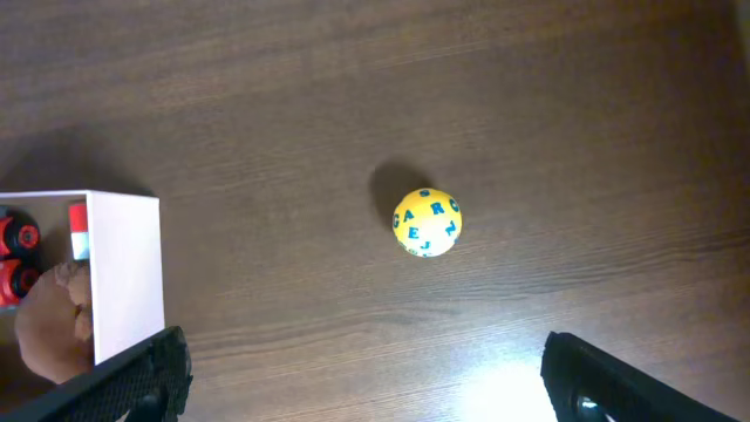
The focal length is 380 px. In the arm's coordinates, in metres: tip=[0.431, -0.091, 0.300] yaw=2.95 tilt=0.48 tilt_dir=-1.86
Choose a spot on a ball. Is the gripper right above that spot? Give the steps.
Ball: pixel (428, 222)
Where the gripper would land: (358, 258)
Offset right in the picture ≈ 0.061 m
Offset up in the picture ≈ 0.037 m
Picture right, in the arm's axes = (cos(yaw), sin(yaw)) = (cos(2.95), sin(2.95)) = (-0.982, 0.190)
Picture up, in the arm's axes = (-sin(yaw), cos(yaw)) = (-0.190, -0.982)
Move = offset right × picture right + offset up × picture up = 0.061 × (-0.982, 0.190) + 0.037 × (-0.190, -0.982) = (-0.067, -0.025) m
Target = tip + move = (0.431, -0.091) + (-0.067, -0.025) = (0.364, -0.116) m
Distance to move = √((-0.067)² + (-0.025)²) = 0.072 m
Lined up (within 0.02 m)? 0.072 ≥ 0.02, so no
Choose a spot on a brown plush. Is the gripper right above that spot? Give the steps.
Brown plush: pixel (53, 318)
Where the gripper would land: (358, 258)
Offset right in the picture ≈ -0.262 m
Offset up in the picture ≈ -0.048 m
Picture right, in the arm's axes = (cos(yaw), sin(yaw)) = (cos(2.95), sin(2.95)) = (-0.982, 0.190)
Picture up, in the arm's axes = (-sin(yaw), cos(yaw)) = (-0.190, -0.982)
Move = offset right × picture right + offset up × picture up = -0.262 × (-0.982, 0.190) + (-0.048) × (-0.190, -0.982) = (0.266, -0.003) m
Target = tip + move = (0.431, -0.091) + (0.266, -0.003) = (0.697, -0.094) m
Distance to move = √(0.266² + (-0.003)²) = 0.266 m
Lined up (within 0.02 m)? 0.266 ≥ 0.02, so no
